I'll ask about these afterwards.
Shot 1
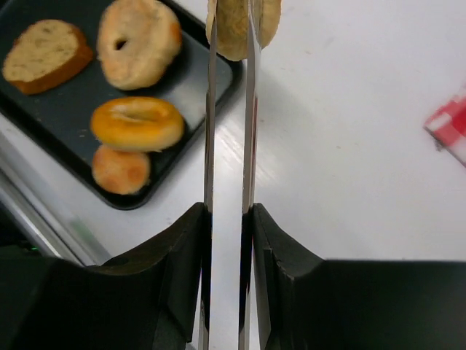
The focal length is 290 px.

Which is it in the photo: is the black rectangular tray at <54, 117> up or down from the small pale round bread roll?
down
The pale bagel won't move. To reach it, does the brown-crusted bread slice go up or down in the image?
down
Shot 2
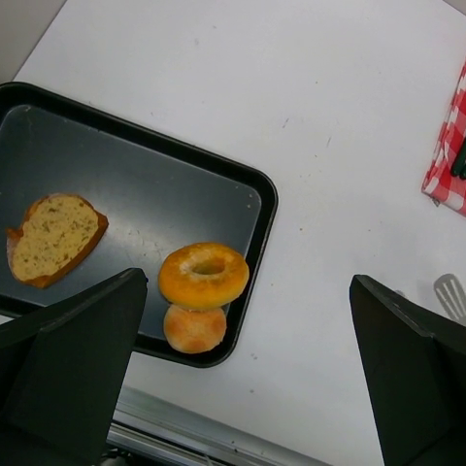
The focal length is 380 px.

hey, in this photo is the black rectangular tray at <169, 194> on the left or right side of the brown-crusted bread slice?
right
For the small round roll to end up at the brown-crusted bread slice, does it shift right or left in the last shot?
left
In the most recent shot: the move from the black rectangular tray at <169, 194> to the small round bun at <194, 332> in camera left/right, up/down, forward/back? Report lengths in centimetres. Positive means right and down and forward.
(+3.7, +15.2, -4.8)
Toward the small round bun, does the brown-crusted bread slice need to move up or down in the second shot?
down
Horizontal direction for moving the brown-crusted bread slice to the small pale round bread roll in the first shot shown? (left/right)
right
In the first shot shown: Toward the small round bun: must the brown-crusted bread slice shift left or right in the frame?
right
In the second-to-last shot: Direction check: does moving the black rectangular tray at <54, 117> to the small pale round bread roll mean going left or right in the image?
right
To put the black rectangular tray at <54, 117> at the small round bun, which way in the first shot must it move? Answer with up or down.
down
